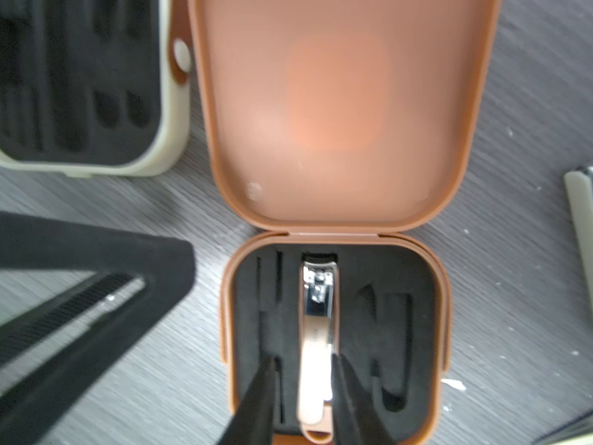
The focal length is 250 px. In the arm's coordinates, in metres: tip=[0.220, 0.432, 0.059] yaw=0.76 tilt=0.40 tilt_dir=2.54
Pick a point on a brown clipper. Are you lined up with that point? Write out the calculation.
Brown clipper: pixel (317, 327)
Going straight down, the gripper lands at: (318, 339)
Error right in the image ≈ -0.001 m
Error up in the image ≈ 0.005 m
Image right, in the arm's axes = (cos(yaw), sin(yaw)) = (cos(0.76), sin(0.76)) = (0.725, 0.689)
Image up, in the arm's axes = (-sin(yaw), cos(yaw)) = (-0.689, 0.725)
Move = error right × image right + error up × image up = -0.001 × (0.725, 0.689) + 0.005 × (-0.689, 0.725) = (-0.004, 0.003) m
New position = tip + move = (0.220, 0.432) + (-0.004, 0.003) = (0.216, 0.435) m
Distance to move = √((-0.004)² + 0.003²) = 0.005 m
Lined up (within 0.02 m)? 0.005 < 0.02, so yes
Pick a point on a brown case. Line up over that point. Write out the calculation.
Brown case: pixel (441, 308)
Going straight down, the gripper lands at: (318, 339)
Error right in the image ≈ 0.054 m
Error up in the image ≈ 0.015 m
Image right, in the arm's axes = (cos(yaw), sin(yaw)) = (cos(0.76), sin(0.76)) = (0.725, 0.689)
Image up, in the arm's axes = (-sin(yaw), cos(yaw)) = (-0.689, 0.725)
Move = error right × image right + error up × image up = 0.054 × (0.725, 0.689) + 0.015 × (-0.689, 0.725) = (0.029, 0.048) m
New position = tip + move = (0.220, 0.432) + (0.029, 0.048) = (0.249, 0.480) m
Distance to move = √(0.029² + 0.048²) = 0.056 m
Lined up to begin with (within 0.02 m)? 0.056 ≥ 0.02, so no
